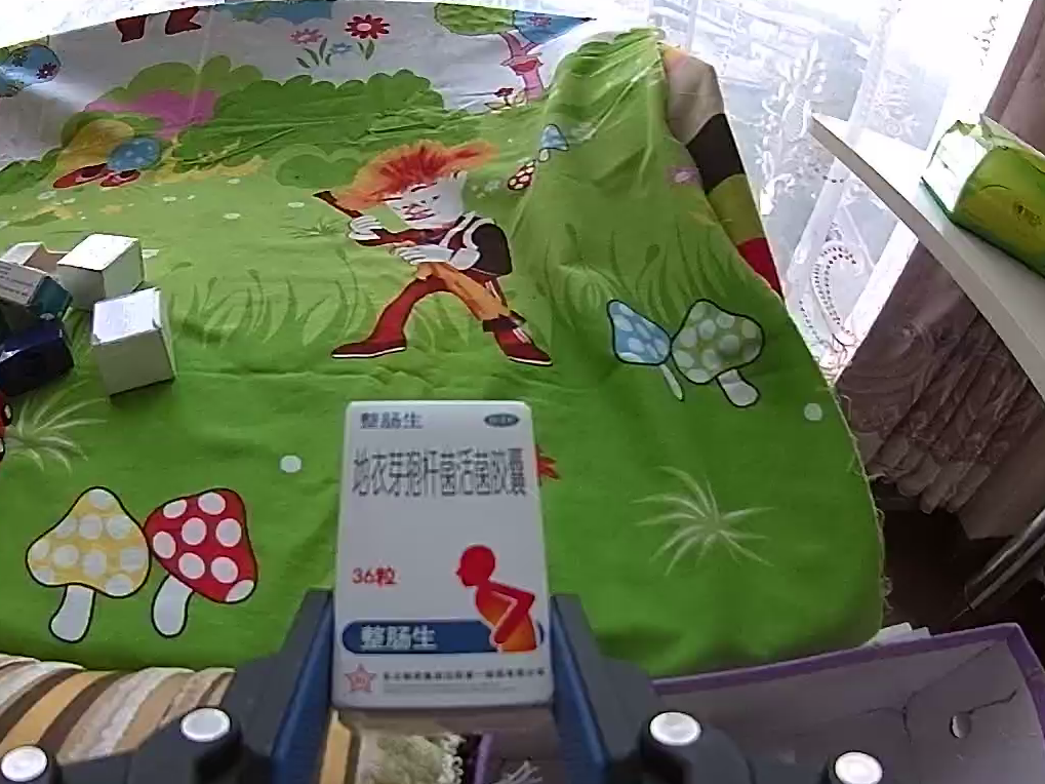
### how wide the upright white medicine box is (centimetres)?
4 centimetres

